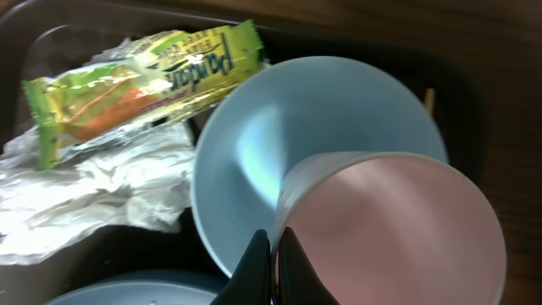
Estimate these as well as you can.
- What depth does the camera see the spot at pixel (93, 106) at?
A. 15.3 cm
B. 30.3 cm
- A. 15.3 cm
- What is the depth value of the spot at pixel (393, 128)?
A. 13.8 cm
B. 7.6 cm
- A. 13.8 cm
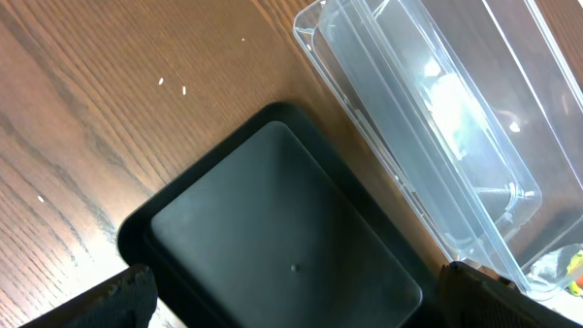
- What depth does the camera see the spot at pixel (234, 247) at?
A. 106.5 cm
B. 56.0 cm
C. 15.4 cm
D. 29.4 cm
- D. 29.4 cm
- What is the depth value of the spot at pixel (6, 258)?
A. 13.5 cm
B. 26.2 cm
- B. 26.2 cm
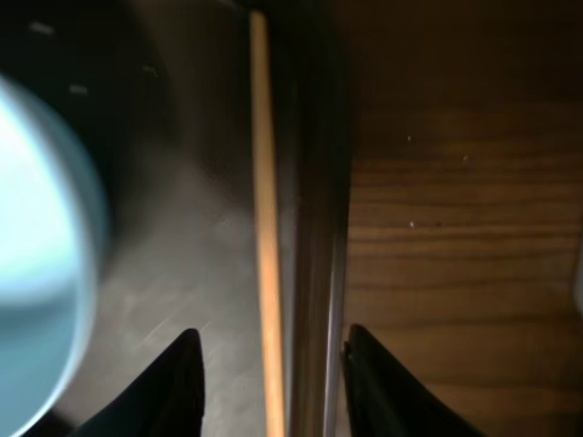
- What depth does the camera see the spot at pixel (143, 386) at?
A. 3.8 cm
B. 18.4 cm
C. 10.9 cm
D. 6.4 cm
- D. 6.4 cm
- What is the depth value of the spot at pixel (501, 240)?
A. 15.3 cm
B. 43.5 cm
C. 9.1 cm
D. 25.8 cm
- A. 15.3 cm
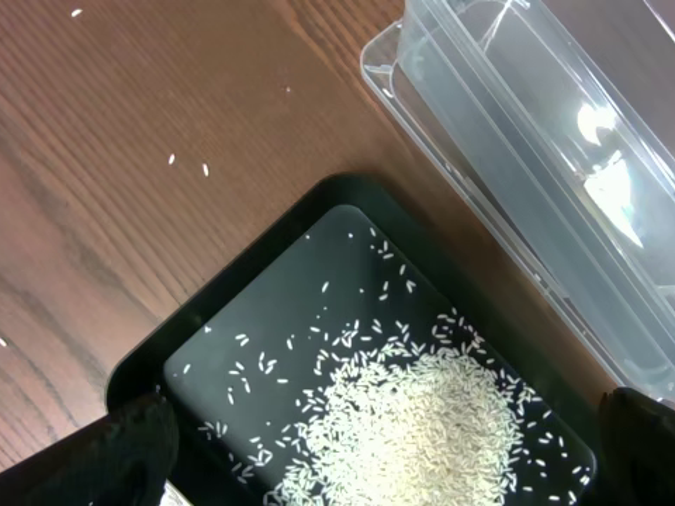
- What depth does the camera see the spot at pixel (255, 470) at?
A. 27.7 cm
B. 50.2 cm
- A. 27.7 cm
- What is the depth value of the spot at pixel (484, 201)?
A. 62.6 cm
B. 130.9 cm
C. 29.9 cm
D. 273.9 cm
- C. 29.9 cm
